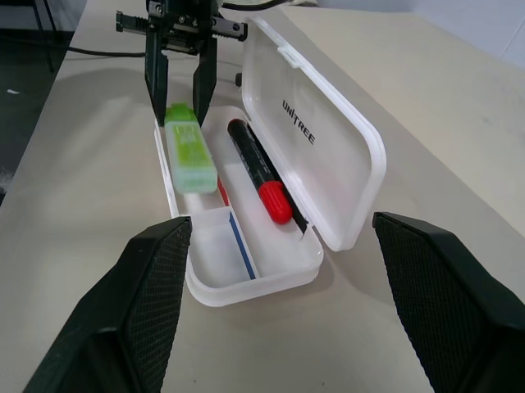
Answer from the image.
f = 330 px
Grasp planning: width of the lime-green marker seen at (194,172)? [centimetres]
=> approximately 2.8 cm
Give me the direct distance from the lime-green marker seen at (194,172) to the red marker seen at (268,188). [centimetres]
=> approximately 5.7 cm
